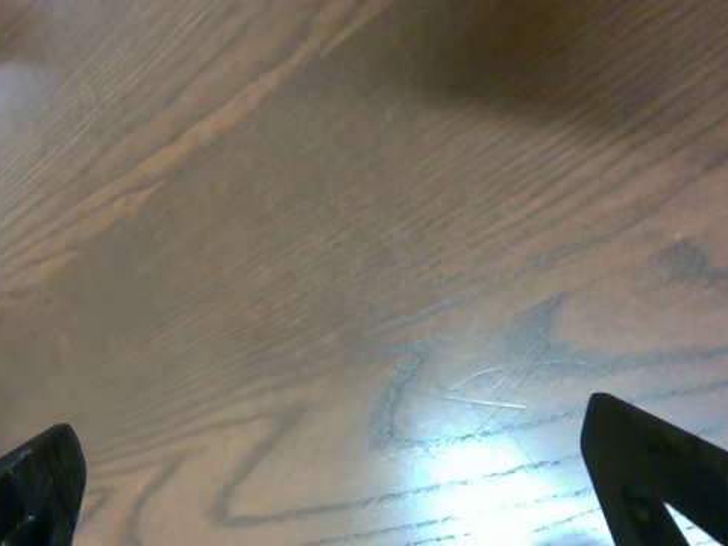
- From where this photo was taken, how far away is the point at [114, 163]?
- 0.354 m
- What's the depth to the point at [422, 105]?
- 0.270 m
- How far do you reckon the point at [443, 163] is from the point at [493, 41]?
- 0.064 m
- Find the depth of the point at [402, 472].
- 0.281 m
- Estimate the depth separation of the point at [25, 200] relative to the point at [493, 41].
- 0.139 m
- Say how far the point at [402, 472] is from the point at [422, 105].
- 0.204 m
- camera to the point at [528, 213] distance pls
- 0.252 m
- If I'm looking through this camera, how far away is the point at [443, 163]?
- 0.267 m
